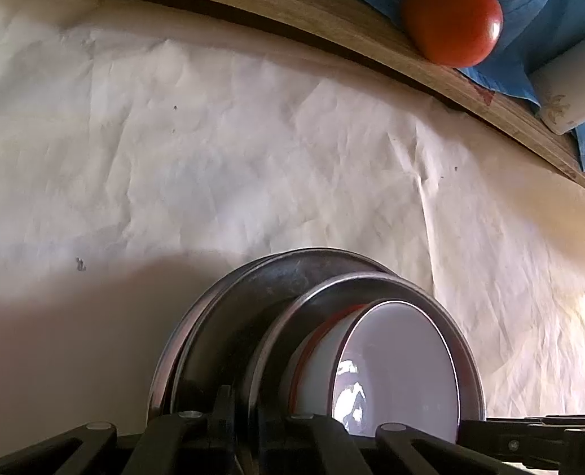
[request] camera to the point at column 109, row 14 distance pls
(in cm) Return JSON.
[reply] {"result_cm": 24.0}
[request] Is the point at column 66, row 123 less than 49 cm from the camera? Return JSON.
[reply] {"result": true}
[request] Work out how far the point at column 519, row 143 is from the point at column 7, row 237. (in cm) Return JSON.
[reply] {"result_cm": 42.0}
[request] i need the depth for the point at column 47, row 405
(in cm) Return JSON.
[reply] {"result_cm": 15.0}
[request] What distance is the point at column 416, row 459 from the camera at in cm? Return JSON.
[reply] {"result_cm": 7.4}
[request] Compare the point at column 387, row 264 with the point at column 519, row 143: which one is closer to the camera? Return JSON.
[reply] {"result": "point at column 387, row 264"}
